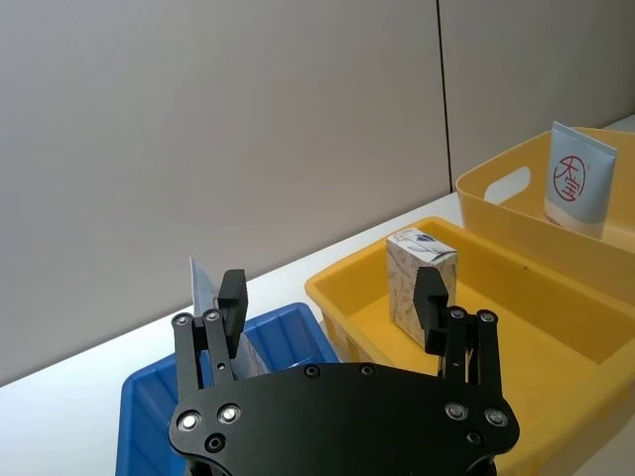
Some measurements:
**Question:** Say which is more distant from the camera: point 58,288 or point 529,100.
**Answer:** I'd go with point 529,100.

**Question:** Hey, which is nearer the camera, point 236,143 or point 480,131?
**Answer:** Point 236,143, by the look of it.

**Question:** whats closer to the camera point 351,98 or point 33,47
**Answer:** Point 33,47, I think.

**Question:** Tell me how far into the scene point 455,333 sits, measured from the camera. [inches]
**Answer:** Depth: 5.5 inches.

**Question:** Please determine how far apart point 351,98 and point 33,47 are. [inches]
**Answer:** About 12.5 inches, straight-line.

